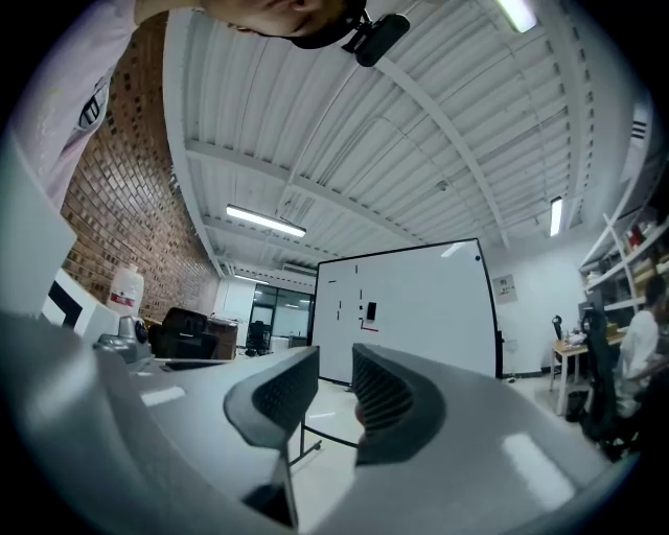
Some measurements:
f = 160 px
| estimated 3D distance, the surface at x=468, y=329 to the surface at x=247, y=248 | 4.43 m |
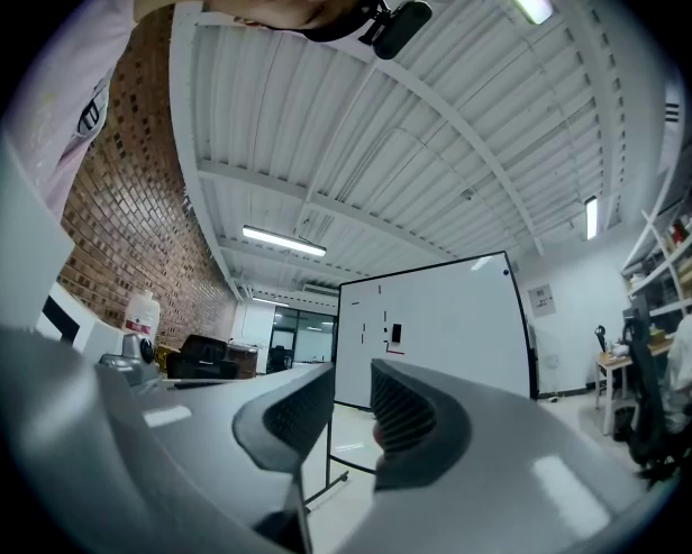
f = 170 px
| estimated 3D distance, the surface at x=288, y=189 to the surface at x=345, y=247 | 1.57 m |
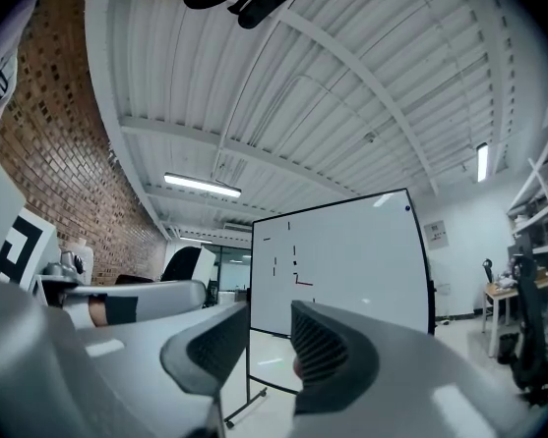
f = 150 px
| estimated 3D distance, the surface at x=281, y=216 to the surface at x=189, y=157 | 1.99 m |
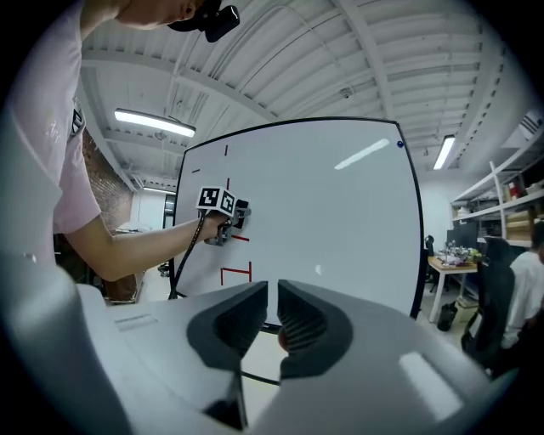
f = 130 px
| estimated 3D distance, the surface at x=313, y=240 to the surface at x=180, y=205 | 0.72 m |
